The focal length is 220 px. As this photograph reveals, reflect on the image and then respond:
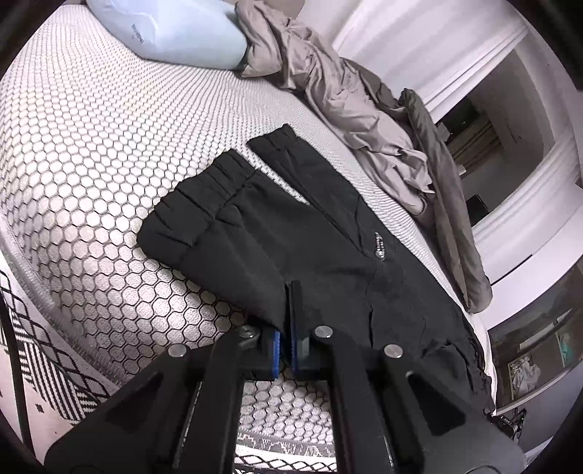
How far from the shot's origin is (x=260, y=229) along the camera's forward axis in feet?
0.684

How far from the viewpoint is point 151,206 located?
14.6cm

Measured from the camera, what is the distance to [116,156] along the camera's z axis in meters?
0.142

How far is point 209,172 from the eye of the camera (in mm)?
191

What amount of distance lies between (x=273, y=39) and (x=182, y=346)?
0.768 m

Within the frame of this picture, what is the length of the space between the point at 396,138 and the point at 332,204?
571 millimetres

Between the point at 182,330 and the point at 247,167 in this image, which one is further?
the point at 247,167

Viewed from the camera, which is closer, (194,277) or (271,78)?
(194,277)

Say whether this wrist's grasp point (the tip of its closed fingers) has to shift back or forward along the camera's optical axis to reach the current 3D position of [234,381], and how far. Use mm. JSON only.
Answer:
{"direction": "back", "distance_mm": 79}

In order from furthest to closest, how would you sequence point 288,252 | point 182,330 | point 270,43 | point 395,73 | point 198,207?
point 395,73
point 270,43
point 288,252
point 198,207
point 182,330

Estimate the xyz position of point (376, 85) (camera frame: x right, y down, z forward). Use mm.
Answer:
(463, -757, 919)

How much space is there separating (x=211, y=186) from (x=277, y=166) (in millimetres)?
143

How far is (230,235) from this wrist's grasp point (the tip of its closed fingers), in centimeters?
5.6

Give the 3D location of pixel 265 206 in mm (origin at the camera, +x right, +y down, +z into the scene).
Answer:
(-22, -25, 229)

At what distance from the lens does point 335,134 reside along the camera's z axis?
0.725m

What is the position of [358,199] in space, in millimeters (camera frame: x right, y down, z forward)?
(142, -63, 429)

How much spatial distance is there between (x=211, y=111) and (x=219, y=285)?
28.9 cm

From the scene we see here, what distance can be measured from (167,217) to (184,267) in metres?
0.038

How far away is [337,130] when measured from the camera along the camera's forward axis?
2.364 ft

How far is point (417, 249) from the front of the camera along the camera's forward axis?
2.090 ft

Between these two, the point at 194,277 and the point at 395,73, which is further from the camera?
the point at 395,73

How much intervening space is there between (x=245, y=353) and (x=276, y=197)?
186 millimetres

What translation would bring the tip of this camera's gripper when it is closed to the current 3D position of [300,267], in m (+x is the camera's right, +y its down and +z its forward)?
(0.013, 0.002, 0.094)

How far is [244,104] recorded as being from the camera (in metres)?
0.403

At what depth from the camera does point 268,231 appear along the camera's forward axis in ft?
0.699

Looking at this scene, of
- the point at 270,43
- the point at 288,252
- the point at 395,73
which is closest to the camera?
the point at 288,252

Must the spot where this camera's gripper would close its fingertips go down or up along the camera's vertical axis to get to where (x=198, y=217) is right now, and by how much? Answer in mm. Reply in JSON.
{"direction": "up", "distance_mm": 45}
